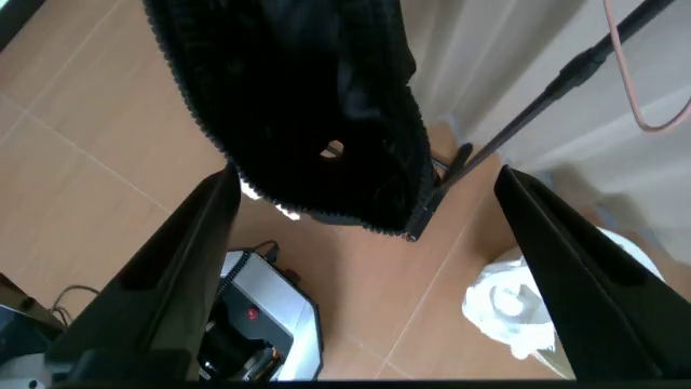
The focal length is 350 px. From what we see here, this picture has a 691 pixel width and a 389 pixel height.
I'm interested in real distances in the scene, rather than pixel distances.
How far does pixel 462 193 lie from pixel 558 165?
0.310 metres

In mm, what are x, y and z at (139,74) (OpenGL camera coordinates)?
(-820, 484, -1399)

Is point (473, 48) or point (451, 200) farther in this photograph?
point (451, 200)

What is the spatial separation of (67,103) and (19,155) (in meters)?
0.259

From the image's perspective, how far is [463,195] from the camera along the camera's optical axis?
1258mm

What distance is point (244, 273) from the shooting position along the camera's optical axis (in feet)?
3.227

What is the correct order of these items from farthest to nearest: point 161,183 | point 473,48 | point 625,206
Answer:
point 161,183 > point 625,206 > point 473,48

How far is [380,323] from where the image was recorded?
3.891 ft

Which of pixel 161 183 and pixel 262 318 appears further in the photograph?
pixel 161 183

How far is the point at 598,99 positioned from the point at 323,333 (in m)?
1.014

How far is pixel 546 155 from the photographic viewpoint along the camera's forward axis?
1.049 meters

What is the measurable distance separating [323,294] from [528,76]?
2.905 feet

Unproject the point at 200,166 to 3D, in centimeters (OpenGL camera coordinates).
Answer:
(-54.1, 10.5, -131.7)

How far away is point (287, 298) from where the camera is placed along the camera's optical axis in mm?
971

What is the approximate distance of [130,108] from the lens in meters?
1.368

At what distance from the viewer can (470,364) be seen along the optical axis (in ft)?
3.777

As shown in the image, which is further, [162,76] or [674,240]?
[162,76]

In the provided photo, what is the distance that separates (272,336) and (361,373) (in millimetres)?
378

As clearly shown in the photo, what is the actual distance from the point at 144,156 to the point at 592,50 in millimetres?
1394

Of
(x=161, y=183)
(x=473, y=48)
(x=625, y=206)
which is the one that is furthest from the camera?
(x=161, y=183)

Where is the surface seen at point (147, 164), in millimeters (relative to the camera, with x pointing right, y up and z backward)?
(-744, 114, -1321)

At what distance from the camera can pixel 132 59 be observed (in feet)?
4.634

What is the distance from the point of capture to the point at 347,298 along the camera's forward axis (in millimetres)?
1206
